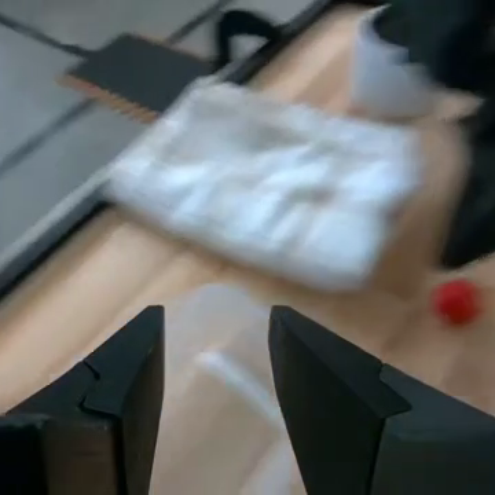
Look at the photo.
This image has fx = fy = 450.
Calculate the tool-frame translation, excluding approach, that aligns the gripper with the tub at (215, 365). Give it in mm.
right: 12, then down: 140

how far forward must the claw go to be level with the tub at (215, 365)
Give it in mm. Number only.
191

